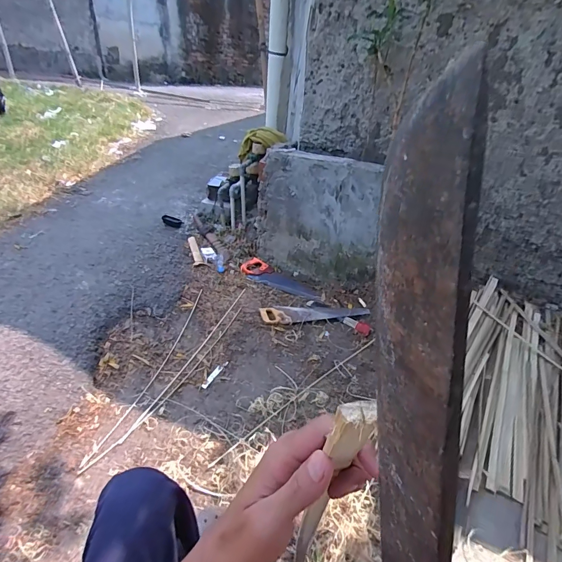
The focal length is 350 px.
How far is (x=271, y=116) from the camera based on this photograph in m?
2.339

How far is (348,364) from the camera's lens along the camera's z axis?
59.16 inches

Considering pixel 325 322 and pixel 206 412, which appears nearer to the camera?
pixel 206 412

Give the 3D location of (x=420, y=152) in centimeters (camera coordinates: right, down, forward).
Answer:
(67.4, -61.9, 170.8)

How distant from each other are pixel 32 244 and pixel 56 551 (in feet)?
5.145

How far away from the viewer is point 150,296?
165.7 cm

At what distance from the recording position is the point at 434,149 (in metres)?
1.691

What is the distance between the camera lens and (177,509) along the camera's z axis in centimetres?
52.9

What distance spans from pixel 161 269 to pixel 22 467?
0.989m

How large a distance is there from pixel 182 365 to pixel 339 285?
88.7 centimetres

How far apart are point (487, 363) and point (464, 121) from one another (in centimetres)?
107.6

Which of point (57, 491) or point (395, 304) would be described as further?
point (395, 304)

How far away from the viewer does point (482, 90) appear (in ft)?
5.056

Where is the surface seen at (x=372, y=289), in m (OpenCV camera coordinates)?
(0.472, 0.042, 1.821)

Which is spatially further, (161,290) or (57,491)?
(161,290)

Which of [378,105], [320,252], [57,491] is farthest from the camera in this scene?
[320,252]

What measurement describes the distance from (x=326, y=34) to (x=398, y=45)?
329 millimetres

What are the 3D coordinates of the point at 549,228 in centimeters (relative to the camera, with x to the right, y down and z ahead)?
(131.8, -26.0, 174.3)

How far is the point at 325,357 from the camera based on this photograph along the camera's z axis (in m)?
1.522

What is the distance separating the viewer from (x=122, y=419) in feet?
4.004

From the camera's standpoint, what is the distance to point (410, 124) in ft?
5.458

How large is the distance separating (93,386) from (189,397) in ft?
1.137

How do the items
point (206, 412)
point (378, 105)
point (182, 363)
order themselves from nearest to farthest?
point (206, 412) → point (182, 363) → point (378, 105)
